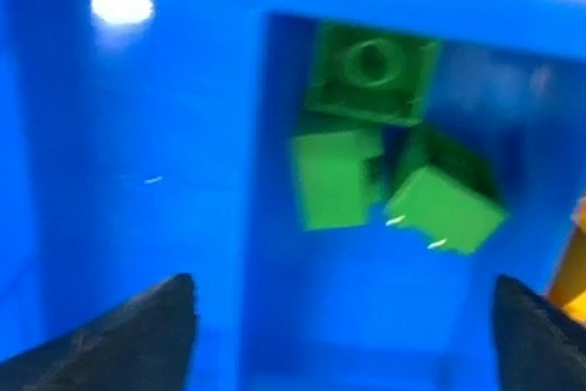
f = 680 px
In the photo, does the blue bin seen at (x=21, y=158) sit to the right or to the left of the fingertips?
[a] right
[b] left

b

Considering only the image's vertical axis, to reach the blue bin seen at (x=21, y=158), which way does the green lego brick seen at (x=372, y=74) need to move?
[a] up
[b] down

b

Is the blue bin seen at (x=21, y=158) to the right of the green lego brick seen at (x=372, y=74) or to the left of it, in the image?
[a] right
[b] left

b

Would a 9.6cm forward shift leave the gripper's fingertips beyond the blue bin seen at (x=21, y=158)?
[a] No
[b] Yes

b

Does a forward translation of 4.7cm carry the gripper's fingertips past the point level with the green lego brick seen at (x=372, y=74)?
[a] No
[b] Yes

a

